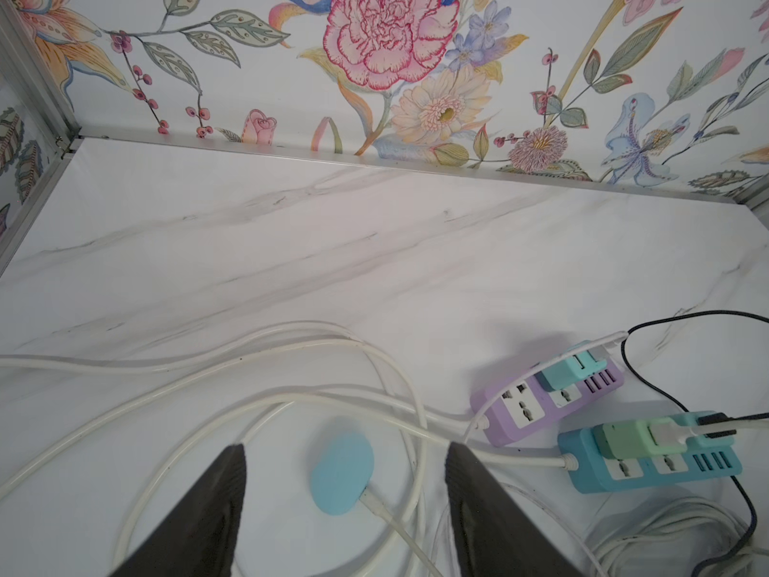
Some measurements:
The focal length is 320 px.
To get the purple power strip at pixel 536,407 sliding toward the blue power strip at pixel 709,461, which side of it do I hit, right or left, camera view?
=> left
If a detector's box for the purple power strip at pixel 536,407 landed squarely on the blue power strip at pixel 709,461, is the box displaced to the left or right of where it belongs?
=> right
